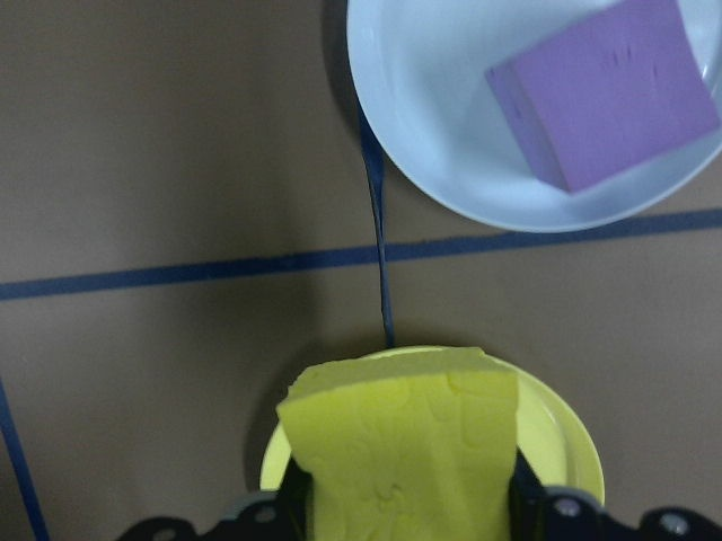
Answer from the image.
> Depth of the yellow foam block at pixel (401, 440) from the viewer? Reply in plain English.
The camera depth at the yellow foam block at pixel (401, 440) is 13.5cm.
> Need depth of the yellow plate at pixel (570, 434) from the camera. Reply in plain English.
In camera coordinates, the yellow plate at pixel (570, 434) has a depth of 28.5cm.
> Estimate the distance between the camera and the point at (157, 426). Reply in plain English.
By my estimate, the point at (157, 426) is 31.3cm from the camera.
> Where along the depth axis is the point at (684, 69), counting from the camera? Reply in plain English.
Relative to the camera, the point at (684, 69) sits at a depth of 18.6cm.
